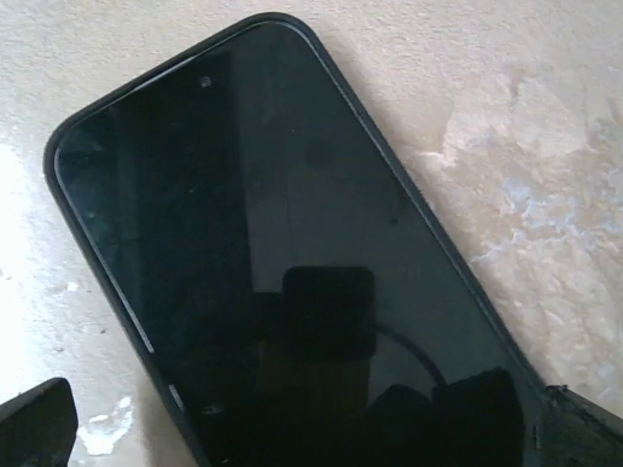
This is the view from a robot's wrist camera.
Distance of pixel 295,147 from the lens? Close to 11.7 cm.
Distance of the black-rimmed phone located at 304,297 from the lens? Close to 10.9 cm.
Distance of pixel 279,240 from the lens? Close to 11.3 cm.
